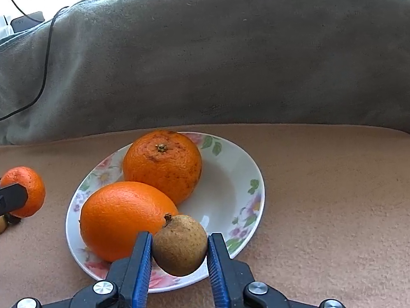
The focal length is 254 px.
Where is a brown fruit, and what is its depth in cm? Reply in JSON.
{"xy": [180, 250], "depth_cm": 10.9}
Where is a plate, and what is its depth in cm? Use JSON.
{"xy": [237, 183], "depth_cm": 22.2}
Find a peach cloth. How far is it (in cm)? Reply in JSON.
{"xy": [339, 245], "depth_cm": 17.2}
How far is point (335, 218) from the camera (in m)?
0.189
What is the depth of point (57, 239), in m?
0.244
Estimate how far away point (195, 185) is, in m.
0.223
